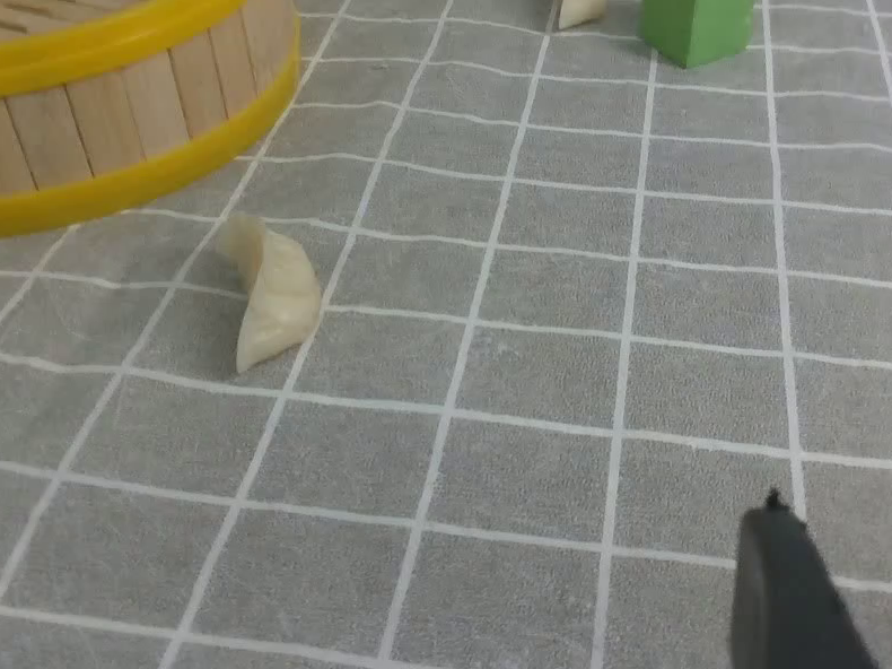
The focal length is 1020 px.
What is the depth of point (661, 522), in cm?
26.7
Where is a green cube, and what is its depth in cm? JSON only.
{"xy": [699, 5], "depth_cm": 42.7}
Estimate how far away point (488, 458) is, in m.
0.283
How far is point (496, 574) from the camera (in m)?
0.255
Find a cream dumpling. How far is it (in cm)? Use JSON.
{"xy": [270, 293], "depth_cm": 30.8}
